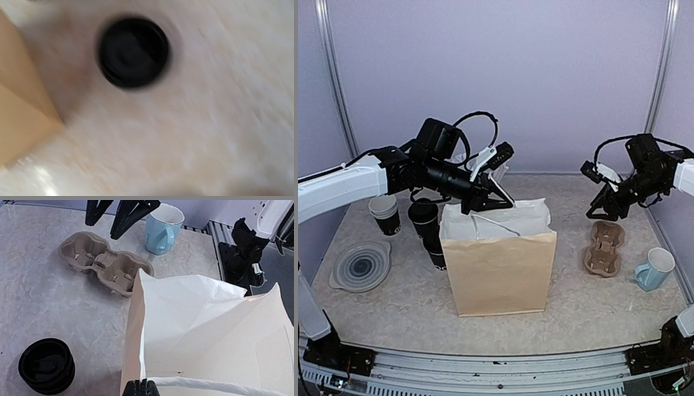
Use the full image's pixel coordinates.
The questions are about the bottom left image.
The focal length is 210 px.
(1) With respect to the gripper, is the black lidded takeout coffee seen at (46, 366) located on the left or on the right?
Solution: Going by the photo, left.
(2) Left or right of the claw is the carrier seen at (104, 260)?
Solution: Going by the photo, left.
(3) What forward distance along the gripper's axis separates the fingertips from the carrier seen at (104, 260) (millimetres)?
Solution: About 348 mm.
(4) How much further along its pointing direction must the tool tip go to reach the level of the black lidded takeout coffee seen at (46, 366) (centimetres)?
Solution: That'd be 14.8 cm.
